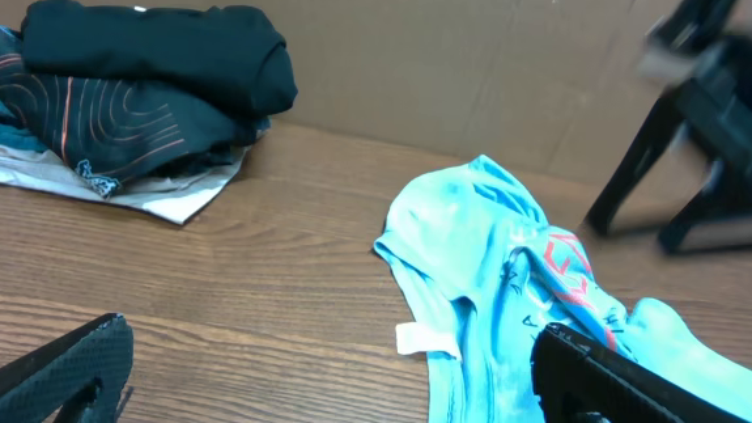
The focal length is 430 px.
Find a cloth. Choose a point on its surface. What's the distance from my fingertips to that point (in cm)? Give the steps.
Where the fingertips would meet: pixel (331, 339), depth ≈ 9.5 cm
Cloth: pixel (213, 51), depth ≈ 38.4 cm
Ahead = object depth - fingertip depth = 38.4 - 9.5 = 28.9 cm
Right of the fingertips ≈ -11.0 cm
Down from the fingertips ≈ -15.8 cm
Total distance = √(ahead² + right² + down²) = √(28.9² + (-11.0)² + (-15.8)²) = 34.7 cm
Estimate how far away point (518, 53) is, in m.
0.563
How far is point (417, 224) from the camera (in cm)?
45.3
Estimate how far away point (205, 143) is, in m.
0.370
